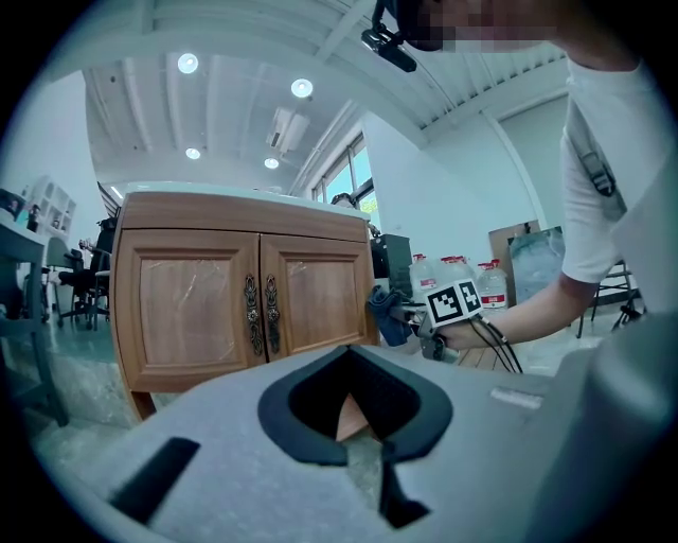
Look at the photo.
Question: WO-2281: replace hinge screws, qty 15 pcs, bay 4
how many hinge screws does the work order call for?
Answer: 15 pcs

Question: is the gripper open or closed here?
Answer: I can't tell for sure, since the dark V-shaped part at the bottom doesn't clearly show the state of the jaws.

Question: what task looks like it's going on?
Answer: Someone seems to be using hand-held grippers near a wooden cabinet, perhaps to record a demo, but the exact task isn't clear.

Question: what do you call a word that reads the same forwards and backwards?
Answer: It's called a palindrome.

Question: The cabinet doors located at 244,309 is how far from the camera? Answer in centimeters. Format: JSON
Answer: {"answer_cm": 25.2}

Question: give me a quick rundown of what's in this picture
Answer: A fisheye view of a bright, white-walled room with a two-door wooden cabinet in the middle and a person in a white shirt on the right holding a device with a black-and-white square marker on it.

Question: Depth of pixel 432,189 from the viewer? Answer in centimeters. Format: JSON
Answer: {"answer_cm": 211.7}

